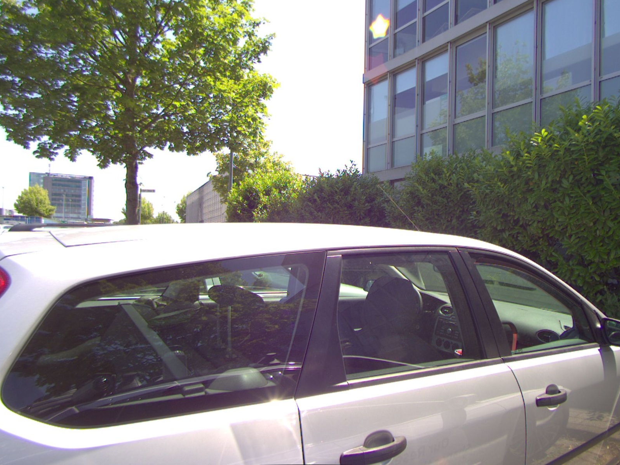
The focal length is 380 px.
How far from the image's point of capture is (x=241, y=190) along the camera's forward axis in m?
13.3

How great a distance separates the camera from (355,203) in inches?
347

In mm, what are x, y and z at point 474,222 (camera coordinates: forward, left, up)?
(6379, -2758, 165)

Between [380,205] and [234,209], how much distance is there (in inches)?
243

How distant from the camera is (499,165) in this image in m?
5.57

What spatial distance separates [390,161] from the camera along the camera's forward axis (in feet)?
42.9

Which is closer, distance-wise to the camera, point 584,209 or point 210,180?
point 584,209

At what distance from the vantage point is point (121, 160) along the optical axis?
352 inches

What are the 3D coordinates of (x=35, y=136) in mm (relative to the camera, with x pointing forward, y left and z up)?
(8704, 6259, 2093)

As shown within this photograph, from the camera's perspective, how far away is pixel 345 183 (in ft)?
30.3

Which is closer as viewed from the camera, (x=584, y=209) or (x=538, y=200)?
(x=584, y=209)

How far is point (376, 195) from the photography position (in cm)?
926

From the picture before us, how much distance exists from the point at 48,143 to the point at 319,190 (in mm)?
7099

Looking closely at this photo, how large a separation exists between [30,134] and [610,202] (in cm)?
1202

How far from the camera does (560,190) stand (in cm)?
482

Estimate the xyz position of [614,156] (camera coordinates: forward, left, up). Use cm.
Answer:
(438, -349, 84)

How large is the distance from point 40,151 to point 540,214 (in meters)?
11.3

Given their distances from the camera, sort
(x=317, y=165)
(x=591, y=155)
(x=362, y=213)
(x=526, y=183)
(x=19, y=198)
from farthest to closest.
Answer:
(x=19, y=198)
(x=317, y=165)
(x=362, y=213)
(x=526, y=183)
(x=591, y=155)

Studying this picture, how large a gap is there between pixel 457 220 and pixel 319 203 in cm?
333

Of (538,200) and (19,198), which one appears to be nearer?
(538,200)

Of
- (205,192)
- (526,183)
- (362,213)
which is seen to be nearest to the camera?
(526,183)

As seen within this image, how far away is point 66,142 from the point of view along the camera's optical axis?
11300 mm

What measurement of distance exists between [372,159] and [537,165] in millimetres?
8712
